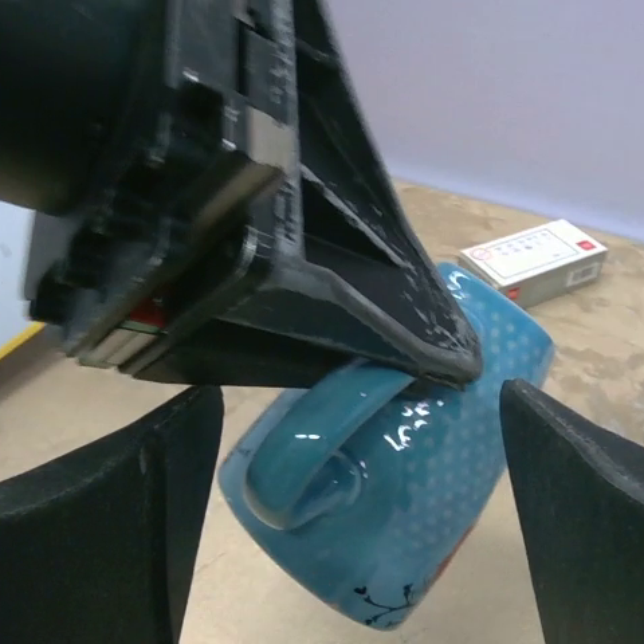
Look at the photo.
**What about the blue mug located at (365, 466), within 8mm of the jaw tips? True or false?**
false

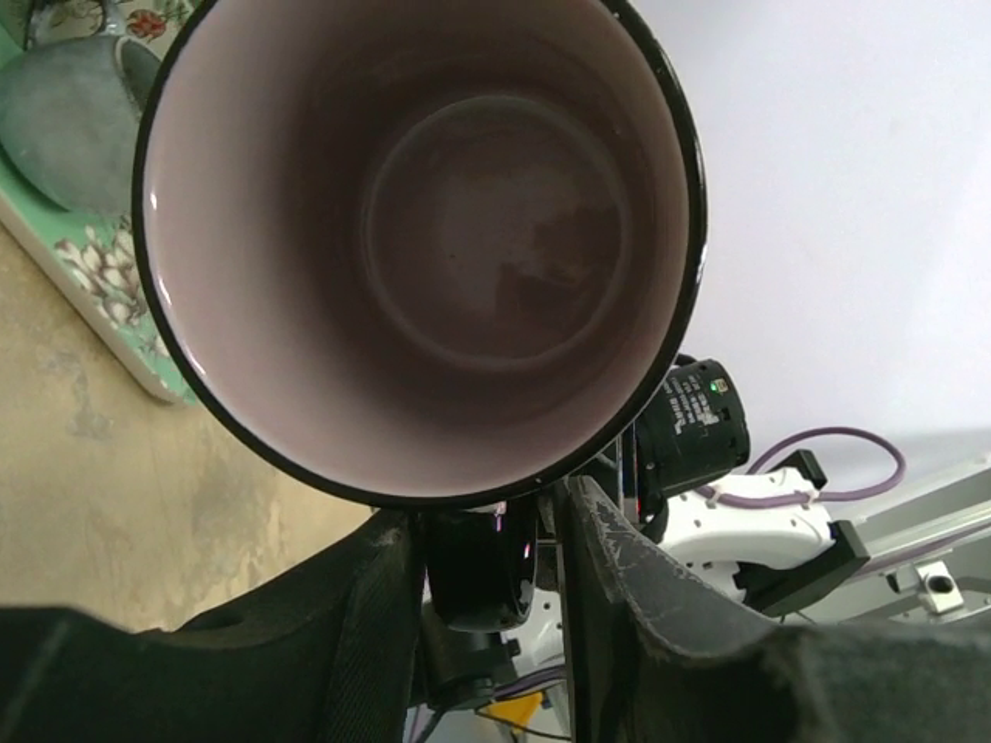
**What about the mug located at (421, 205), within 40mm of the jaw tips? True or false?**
false

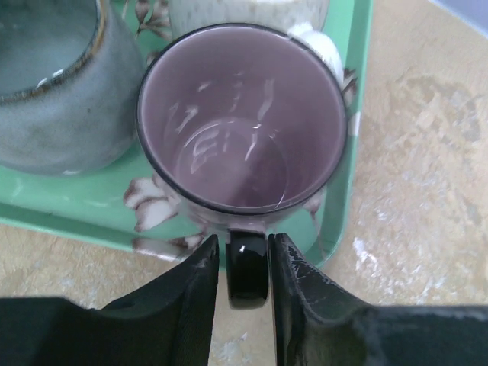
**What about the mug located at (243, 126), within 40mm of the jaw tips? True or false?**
false

